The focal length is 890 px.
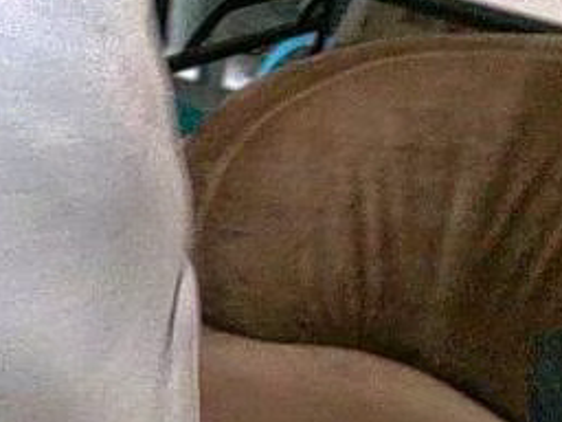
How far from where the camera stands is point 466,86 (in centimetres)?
95.0

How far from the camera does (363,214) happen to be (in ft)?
3.081

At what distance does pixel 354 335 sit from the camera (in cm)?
97.6

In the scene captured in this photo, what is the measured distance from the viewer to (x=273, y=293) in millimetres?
940

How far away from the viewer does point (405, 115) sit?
3.087 feet

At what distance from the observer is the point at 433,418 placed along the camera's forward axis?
0.874 metres

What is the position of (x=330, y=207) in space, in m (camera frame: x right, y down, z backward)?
(0.047, -0.002, -0.933)

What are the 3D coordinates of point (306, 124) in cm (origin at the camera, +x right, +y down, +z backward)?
(2.2, -8.7, -93.0)

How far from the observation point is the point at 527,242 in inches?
35.49

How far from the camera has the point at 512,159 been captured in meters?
0.924

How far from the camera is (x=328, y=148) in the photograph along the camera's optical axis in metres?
0.929

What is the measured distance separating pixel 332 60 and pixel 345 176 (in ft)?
0.435

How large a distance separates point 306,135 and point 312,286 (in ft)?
0.518

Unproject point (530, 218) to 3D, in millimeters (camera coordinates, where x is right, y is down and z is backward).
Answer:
(238, 9, -904)
